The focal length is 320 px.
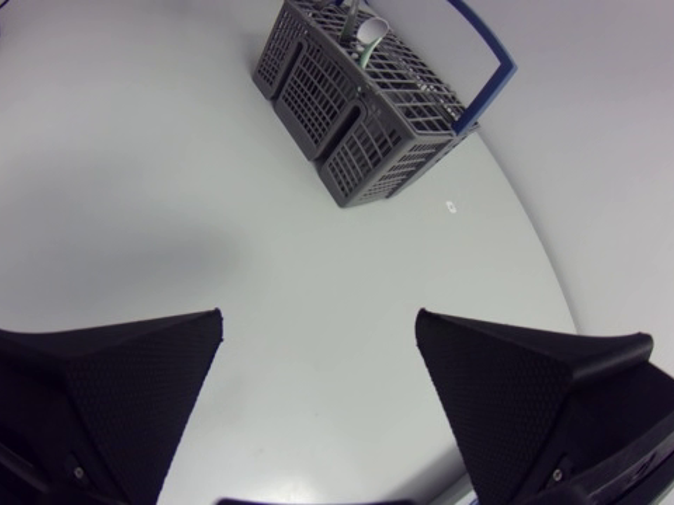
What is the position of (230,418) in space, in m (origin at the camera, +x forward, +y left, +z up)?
(0.192, 0.072, -0.117)

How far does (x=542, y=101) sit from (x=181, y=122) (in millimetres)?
629

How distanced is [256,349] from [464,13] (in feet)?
1.07

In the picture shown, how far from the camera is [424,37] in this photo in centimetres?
64.8

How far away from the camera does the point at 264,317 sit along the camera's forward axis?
0.24 metres

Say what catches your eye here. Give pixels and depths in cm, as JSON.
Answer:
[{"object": "basket", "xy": [364, 98], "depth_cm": 24.7}]

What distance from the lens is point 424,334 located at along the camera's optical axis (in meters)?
0.10

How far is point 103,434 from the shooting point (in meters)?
0.04

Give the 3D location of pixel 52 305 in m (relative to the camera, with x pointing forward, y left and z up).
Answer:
(0.156, 0.199, -0.041)

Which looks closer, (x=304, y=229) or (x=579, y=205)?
(x=304, y=229)

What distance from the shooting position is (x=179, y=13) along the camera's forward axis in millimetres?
342

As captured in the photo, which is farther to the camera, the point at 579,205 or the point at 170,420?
the point at 579,205

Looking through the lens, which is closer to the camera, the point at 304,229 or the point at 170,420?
the point at 170,420

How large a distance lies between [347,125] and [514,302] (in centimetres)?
34.3

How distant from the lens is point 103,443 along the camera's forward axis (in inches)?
1.60

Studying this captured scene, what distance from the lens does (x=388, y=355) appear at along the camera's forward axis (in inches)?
10.86

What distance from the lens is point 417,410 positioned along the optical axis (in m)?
0.27
